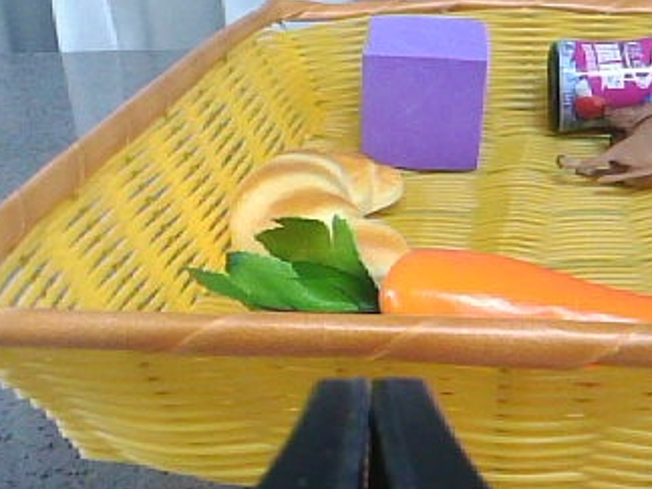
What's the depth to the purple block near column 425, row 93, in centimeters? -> 46.1
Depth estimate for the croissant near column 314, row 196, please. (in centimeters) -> 36.7
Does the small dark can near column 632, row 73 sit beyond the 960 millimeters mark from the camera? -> no
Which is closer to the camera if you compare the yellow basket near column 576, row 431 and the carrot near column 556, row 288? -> yellow basket
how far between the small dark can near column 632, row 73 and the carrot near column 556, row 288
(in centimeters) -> 23.0
